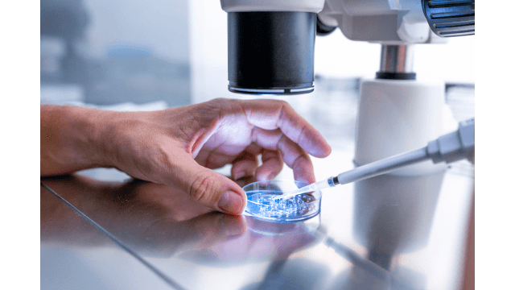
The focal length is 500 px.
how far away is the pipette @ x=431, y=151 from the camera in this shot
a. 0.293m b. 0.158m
a
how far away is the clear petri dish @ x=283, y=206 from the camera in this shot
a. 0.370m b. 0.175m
a
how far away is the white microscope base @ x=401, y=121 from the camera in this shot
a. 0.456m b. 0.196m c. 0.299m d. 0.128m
a
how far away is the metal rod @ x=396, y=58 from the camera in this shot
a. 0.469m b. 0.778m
a
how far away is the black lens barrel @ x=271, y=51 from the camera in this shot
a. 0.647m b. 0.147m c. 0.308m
c
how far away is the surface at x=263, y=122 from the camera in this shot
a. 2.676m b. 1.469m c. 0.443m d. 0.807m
c
